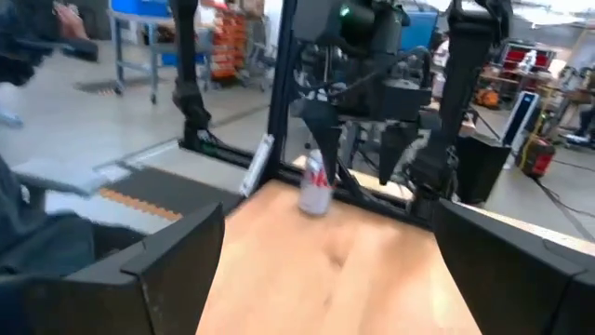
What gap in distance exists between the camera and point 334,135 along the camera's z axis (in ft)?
1.083

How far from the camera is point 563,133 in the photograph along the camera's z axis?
4473 mm

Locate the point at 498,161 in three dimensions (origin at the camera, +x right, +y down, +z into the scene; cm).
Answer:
(176.2, -4.4, 260.2)

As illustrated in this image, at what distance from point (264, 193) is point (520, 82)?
16.012 ft

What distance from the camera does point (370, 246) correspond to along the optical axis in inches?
22.05

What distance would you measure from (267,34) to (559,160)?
16.103 ft

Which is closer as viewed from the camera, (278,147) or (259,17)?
(278,147)

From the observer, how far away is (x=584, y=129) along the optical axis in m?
4.397

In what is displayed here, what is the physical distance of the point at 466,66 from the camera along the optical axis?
1.665 feet

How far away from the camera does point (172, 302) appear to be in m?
0.072

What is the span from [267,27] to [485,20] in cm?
533.1

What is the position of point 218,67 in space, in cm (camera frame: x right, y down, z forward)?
(-130.4, -164.9, 501.0)

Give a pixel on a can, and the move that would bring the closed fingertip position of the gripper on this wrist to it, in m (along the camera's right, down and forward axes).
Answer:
[316, 184], offset (0.029, 0.017, 0.484)

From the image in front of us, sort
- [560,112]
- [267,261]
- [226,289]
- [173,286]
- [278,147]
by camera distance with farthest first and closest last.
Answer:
1. [560,112]
2. [278,147]
3. [267,261]
4. [226,289]
5. [173,286]

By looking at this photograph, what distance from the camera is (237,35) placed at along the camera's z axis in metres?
5.019

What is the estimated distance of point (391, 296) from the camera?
0.455 metres

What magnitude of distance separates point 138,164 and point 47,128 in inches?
43.41

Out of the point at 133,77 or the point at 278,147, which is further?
the point at 133,77
